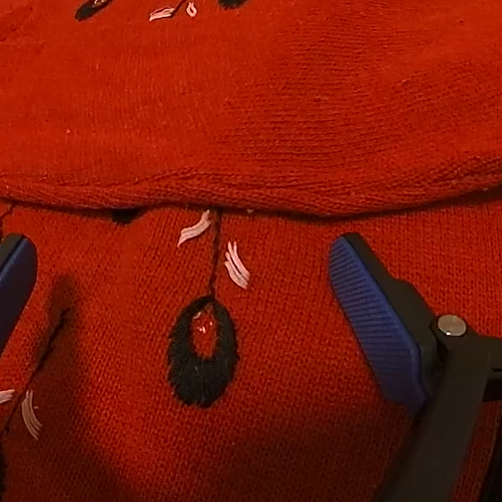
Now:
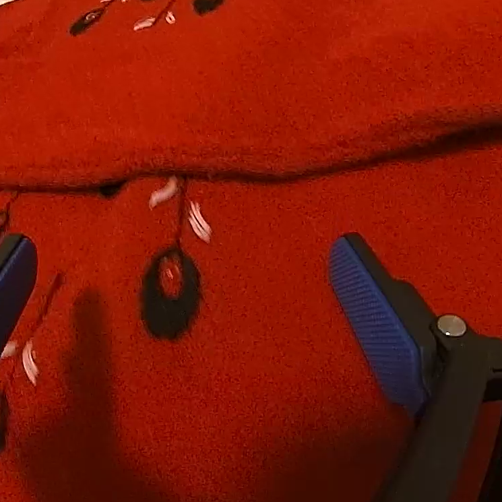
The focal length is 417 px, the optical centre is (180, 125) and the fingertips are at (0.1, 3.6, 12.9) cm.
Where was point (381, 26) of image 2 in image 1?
[433, 42]
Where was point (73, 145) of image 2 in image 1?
[79, 153]
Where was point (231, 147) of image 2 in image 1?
[273, 177]
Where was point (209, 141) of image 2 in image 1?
[244, 165]
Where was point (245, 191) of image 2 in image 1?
[287, 228]
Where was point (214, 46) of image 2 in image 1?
[243, 46]
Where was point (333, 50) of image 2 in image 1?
[382, 66]
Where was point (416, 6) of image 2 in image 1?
[467, 22]
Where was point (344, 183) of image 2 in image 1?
[397, 224]
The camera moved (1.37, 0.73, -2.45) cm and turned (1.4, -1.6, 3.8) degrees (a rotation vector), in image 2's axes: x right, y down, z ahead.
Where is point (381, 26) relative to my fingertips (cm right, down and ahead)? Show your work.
Match in image 1: (433, 42)
Lens distortion: too large to triangulate
Depth ≈ 16.0 cm
Right of the camera ≈ 8.6 cm
Down from the camera ≈ -4.2 cm
From the fingertips = (right, down, depth) − fingertips = (8.6, -4.2, 16.0) − (0.1, 3.6, 12.9) = (8.5, -7.8, 3.1) cm
Between the fingers? no
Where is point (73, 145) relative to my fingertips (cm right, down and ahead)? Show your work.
Match in image 1: (79, 153)
Lens distortion: small
With the camera's turn undone = (79, 153) rotated by (-1.4, 1.6, -3.8) degrees = (93, 169)
Shift in y = 169 − 145 = 24 px
Pixels from centre = 169 − 125 = 44 px
Depth = (focal length × move down − pixels from centre × move ahead) ÷ shift = (417 × 0.73 − 44 × (-2.45)) ÷ 24 = (304.41 − (-107.8)) ÷ 24 = 412.21 ÷ 24 = 17.2 cm
Right of the camera = (x − centre x) × depth ÷ focal length = (73 − 180) × 17.2 ÷ 417 = -4.4 cm
Down from the camera = (y − centre y) × depth ÷ focal length = (145 − 125) × 17.2 ÷ 417 = 0.8 cm
From the fingertips = (right, down, depth) − fingertips = (-4.4, 0.8, 17.2) − (0.1, 3.6, 12.9) = (-4.5, -2.8, 4.3) cm
Between the fingers? no
